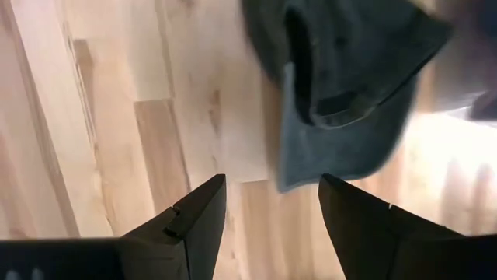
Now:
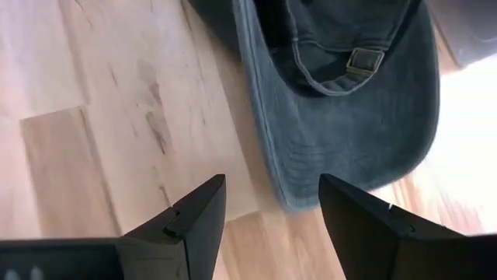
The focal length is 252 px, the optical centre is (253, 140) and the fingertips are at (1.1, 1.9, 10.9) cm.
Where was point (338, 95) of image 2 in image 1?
[334, 128]
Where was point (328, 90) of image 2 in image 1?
[327, 127]
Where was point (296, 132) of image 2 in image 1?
[300, 150]
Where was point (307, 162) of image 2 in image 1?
[302, 165]
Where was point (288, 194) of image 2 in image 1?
[283, 183]
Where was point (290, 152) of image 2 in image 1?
[292, 161]
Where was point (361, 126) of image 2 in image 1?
[344, 146]
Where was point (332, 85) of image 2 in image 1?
[333, 121]
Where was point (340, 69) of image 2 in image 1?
[344, 106]
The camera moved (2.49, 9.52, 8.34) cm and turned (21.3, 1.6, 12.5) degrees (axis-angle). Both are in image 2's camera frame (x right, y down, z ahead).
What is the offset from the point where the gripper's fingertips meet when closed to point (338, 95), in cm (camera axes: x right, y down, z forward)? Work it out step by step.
In image 1: (334, 128)
Lens distortion: small
Corrected for the turn = (334, 128) rotated by (-21.3, -1.6, -12.5) degrees = (335, 206)
Parallax in y = 206 - 95 = 111 px
Pixels from centre = 206 - 140 = 66 px
Depth = (focal length · move down - pixels from centre · move ahead) / parallax = (252 · 9.52 - 66 · 8.34) / 111 = (2399.04 - 550.44) / 111 = 1848.6 / 111 = 16.7 cm
Right of the camera = (x - centre x) · depth / focal length = (338 - 253) · 16.7 / 252 = 5.6 cm
Down from the camera = (y - centre y) · depth / focal length = (95 - 140) · 16.7 / 252 = -3.0 cm
From the fingertips = (right, down, depth) - fingertips = (5.6, -3.0, 16.7) - (1.1, 1.9, 10.9) = (4.5, -4.9, 5.8) cm
Would the fingertips close on that exact spot? no
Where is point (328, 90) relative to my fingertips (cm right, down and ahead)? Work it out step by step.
In image 1: (327, 127)
Lens distortion: small
Corrected for the turn = (327, 127) rotated by (-21.3, -1.6, -12.5) degrees = (328, 206)
Parallax in y = 206 - 90 = 116 px
Pixels from centre = 206 - 140 = 66 px
Depth = (focal length · move down - pixels from centre · move ahead) / parallax = (252 · 9.52 - 66 · 8.34) / 116 = (2399.04 - 550.44) / 116 = 1848.6 / 116 = 15.9 cm
Right of the camera = (x - centre x) · depth / focal length = (328 - 253) · 15.9 / 252 = 4.7 cm
Down from the camera = (y - centre y) · depth / focal length = (90 - 140) · 15.9 / 252 = -3.2 cm
From the fingertips = (right, down, depth) - fingertips = (4.7, -3.2, 15.9) - (1.1, 1.9, 10.9) = (3.6, -5.1, 5.0) cm
Would the fingertips close on that exact spot? no
